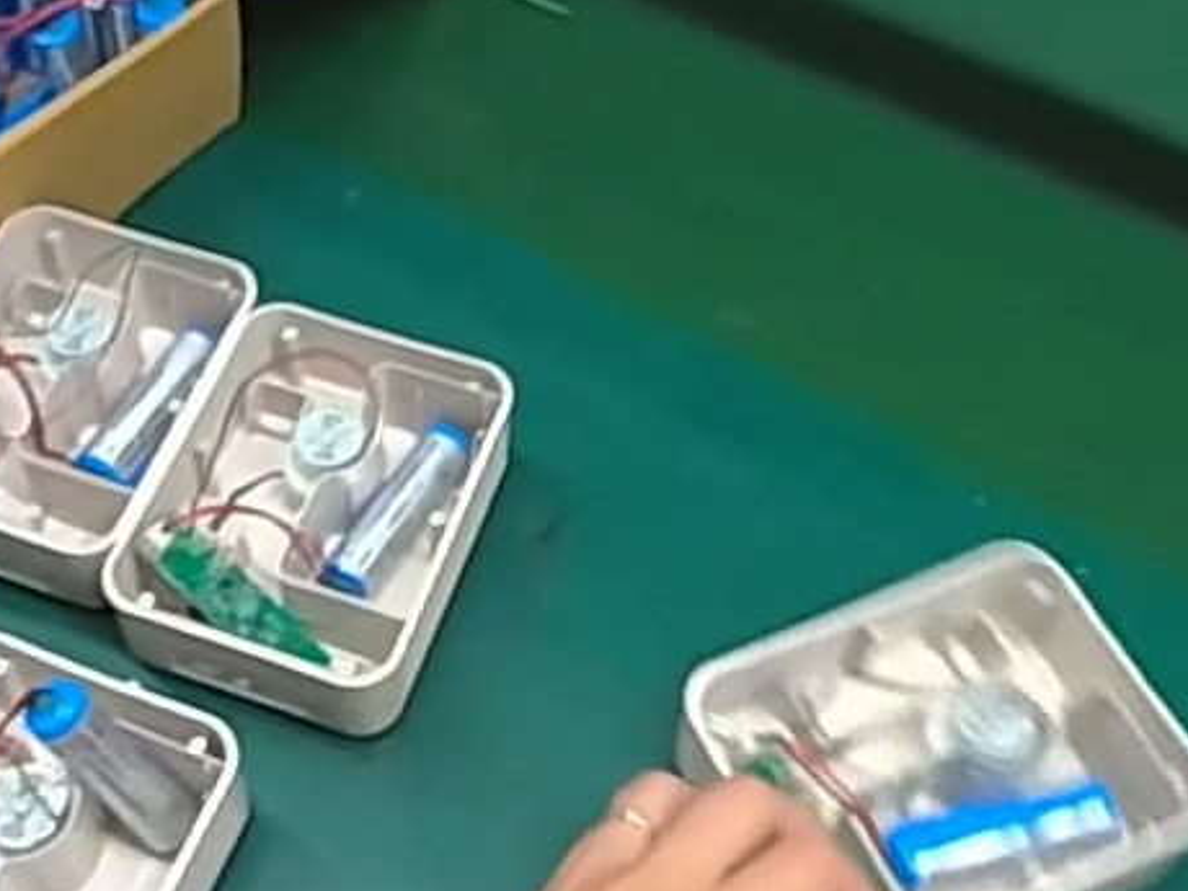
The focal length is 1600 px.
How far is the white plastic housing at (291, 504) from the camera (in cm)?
53.3
